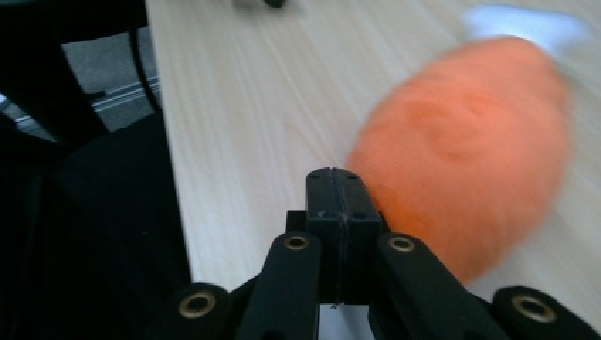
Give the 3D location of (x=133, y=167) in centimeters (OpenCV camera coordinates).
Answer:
(-14.8, -0.3, 27.4)

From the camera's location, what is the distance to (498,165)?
0.405ft

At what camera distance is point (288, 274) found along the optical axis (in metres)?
0.061

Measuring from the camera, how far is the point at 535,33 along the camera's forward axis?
0.179 metres

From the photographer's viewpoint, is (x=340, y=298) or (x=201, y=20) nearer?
(x=340, y=298)

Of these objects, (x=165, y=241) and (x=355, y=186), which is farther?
(x=165, y=241)

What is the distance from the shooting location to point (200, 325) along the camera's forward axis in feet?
0.168

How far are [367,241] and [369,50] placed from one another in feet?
0.524

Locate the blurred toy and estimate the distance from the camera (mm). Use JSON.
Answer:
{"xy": [468, 149], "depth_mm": 125}

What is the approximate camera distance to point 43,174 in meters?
0.273

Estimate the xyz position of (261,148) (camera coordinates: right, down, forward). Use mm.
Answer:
(-22, -13, 176)

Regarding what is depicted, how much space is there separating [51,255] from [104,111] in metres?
1.151

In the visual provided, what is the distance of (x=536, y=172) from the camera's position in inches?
5.10

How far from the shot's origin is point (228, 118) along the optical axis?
0.621 ft

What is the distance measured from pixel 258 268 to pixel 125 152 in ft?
0.704

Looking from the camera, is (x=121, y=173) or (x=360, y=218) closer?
(x=360, y=218)

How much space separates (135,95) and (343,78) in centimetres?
123.6

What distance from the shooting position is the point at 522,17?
185mm
